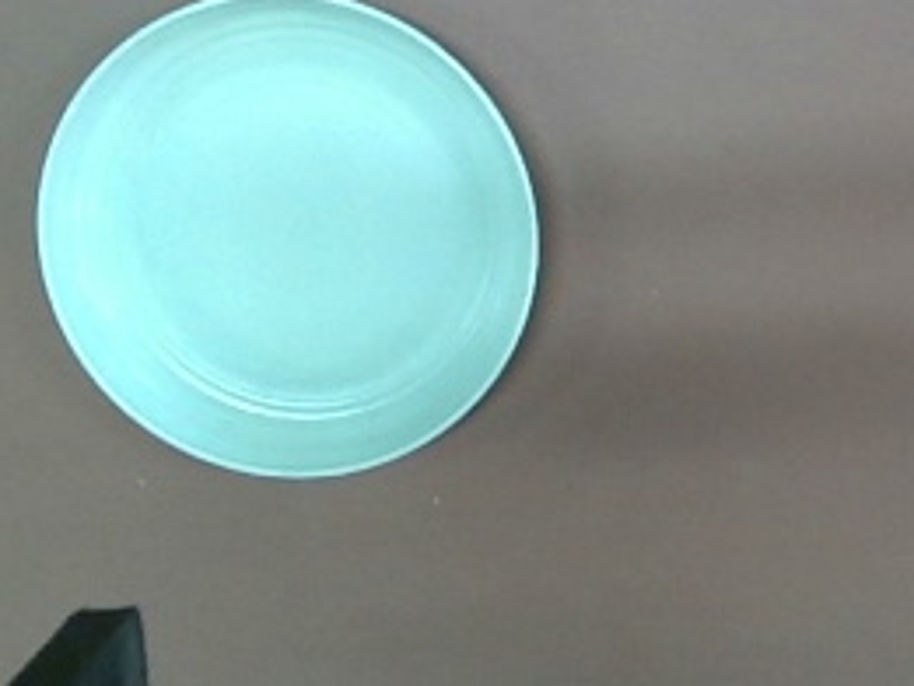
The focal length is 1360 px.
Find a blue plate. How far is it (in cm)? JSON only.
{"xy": [285, 222], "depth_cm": 55.1}
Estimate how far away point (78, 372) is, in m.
0.57
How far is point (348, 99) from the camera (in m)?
0.54
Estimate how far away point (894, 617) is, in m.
0.58
